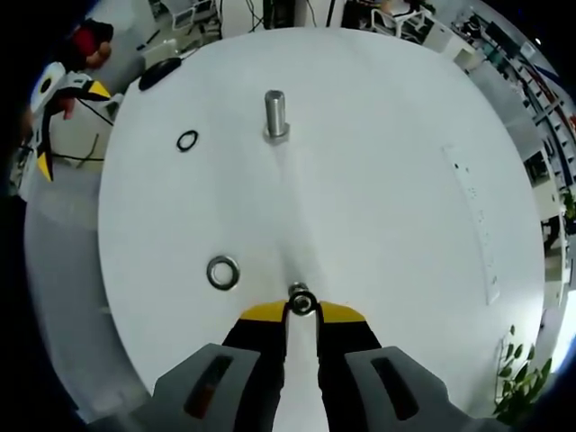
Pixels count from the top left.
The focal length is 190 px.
lens-to-pixel (289, 238) distance (inches):
7.4
the small bolt at pixel (301, 299) camera distance (inches):
4.6
camera depth of pixel (184, 303) (inches):
6.6
pixel (447, 290) distance to camera (inches):
7.2
viewer distance to pixel (419, 338) (inches):
6.6
